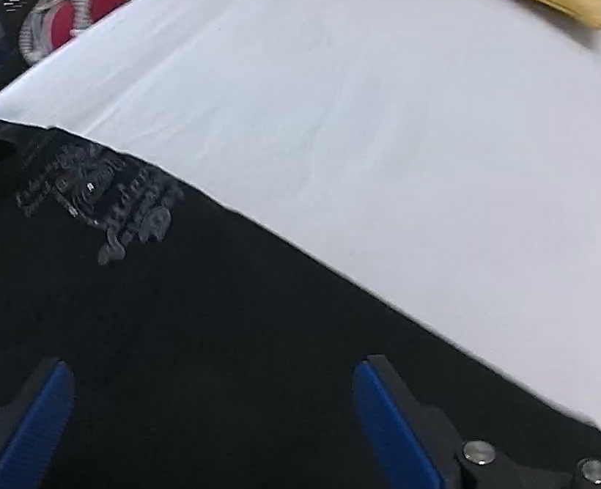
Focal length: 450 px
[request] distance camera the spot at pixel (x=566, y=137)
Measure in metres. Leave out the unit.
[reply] 0.346
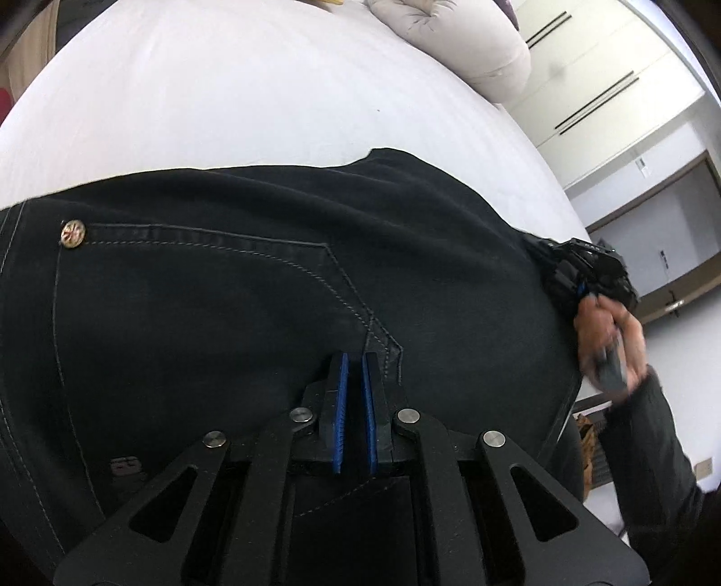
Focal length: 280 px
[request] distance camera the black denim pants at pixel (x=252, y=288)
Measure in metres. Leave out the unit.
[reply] 0.120
